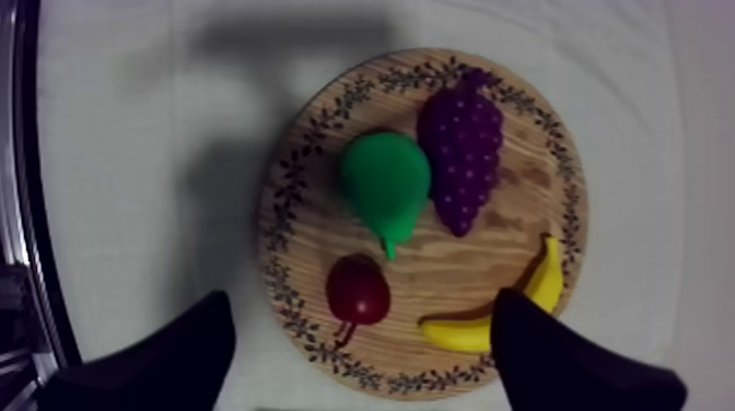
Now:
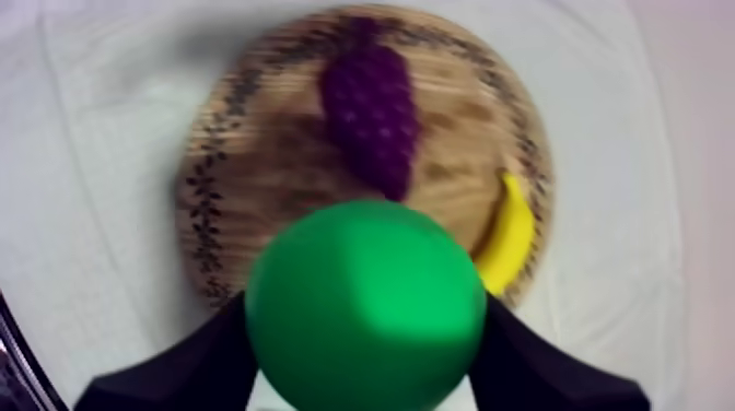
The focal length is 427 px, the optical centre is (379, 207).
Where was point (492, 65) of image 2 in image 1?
[561, 138]
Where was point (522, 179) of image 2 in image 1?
[560, 246]
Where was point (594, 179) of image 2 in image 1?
[615, 261]
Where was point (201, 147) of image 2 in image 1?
[303, 135]
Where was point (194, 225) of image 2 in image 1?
[275, 205]
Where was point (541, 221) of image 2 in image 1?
[566, 285]
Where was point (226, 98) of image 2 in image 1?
[337, 99]
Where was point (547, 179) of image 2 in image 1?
[579, 251]
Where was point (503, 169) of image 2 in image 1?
[547, 234]
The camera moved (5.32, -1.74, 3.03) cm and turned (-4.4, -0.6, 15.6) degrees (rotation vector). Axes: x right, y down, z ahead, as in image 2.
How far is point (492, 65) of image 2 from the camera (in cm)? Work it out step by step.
In image 1: (561, 138)
Lens distortion: too large to triangulate
Estimated depth ≈ 32.5 cm
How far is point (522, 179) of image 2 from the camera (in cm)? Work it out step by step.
In image 1: (560, 246)
Lens distortion: too large to triangulate
Estimated depth ≈ 34.5 cm
